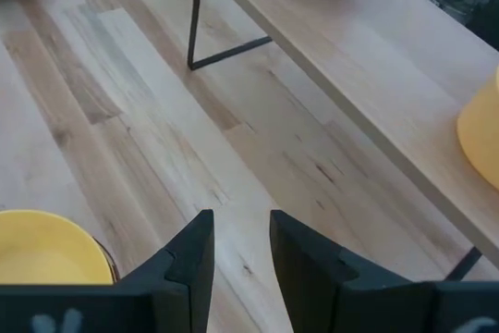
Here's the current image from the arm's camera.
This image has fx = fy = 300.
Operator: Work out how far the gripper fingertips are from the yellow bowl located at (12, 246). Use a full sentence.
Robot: The yellow bowl located at (12, 246) lies roughly 0.180 m from the fingertips.
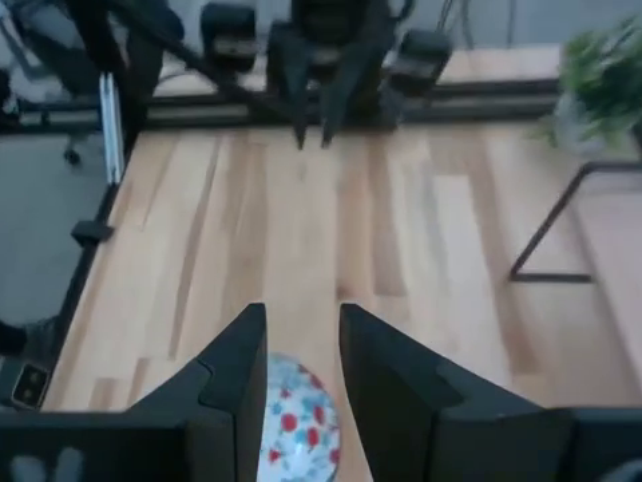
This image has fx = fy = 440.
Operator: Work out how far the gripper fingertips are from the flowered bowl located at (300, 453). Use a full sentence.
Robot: The flowered bowl located at (300, 453) lies roughly 0.284 m from the fingertips.
